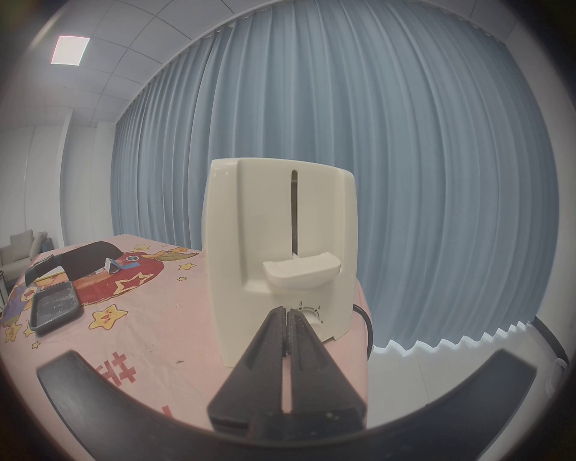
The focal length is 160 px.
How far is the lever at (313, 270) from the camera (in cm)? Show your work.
Real size: about 4.5 cm
Endpoints: (265, 274), (340, 269)
Size in the image = sqrt((340 - 265)^2 + (274 - 269)^2) = 75 px
Depth = focal length * real size / size in the image = 160 * 4.5 / 75 = 9.6 cm
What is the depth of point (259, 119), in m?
0.79
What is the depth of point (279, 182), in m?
0.10
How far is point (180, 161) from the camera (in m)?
1.05
